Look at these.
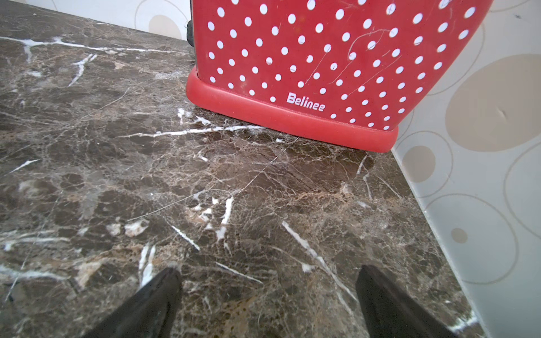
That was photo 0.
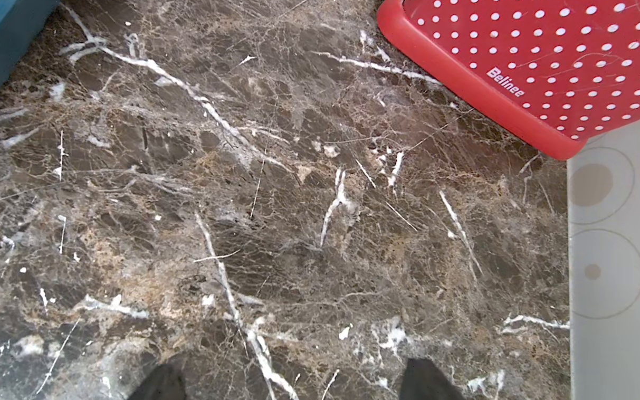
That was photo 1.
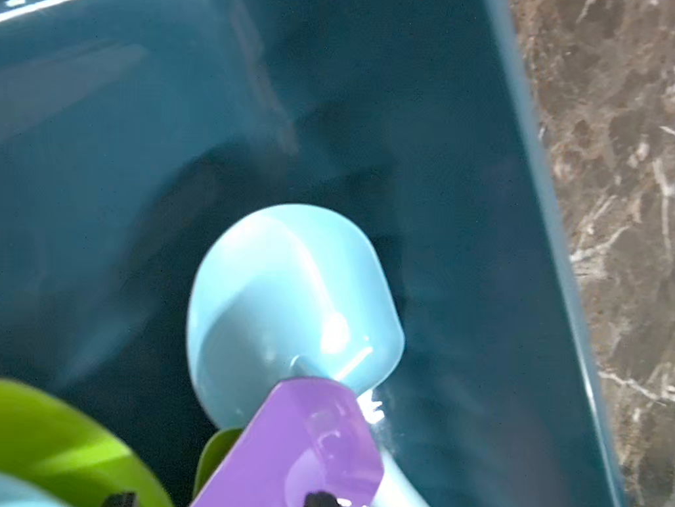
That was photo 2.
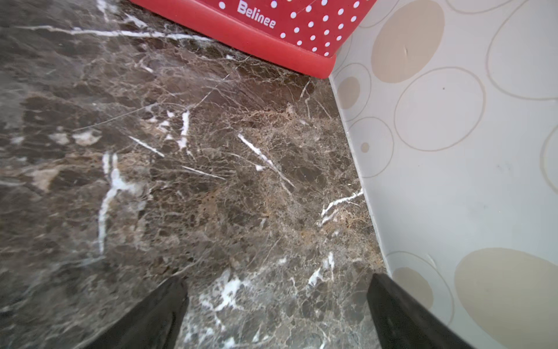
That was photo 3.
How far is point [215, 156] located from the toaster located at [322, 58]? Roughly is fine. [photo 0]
141 millimeters
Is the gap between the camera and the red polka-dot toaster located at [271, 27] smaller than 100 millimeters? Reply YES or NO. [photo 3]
NO
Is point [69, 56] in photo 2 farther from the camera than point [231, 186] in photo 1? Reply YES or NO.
NO
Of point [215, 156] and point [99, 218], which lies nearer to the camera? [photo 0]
point [99, 218]
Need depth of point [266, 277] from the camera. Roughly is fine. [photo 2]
128 millimeters
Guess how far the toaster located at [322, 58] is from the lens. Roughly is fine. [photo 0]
176 millimeters
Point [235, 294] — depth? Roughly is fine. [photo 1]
269 millimeters
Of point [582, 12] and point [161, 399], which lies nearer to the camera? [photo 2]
point [161, 399]
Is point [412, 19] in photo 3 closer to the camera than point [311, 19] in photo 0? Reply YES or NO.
NO
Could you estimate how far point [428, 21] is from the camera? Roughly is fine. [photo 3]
273 millimeters
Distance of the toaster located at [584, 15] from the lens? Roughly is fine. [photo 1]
293 millimeters
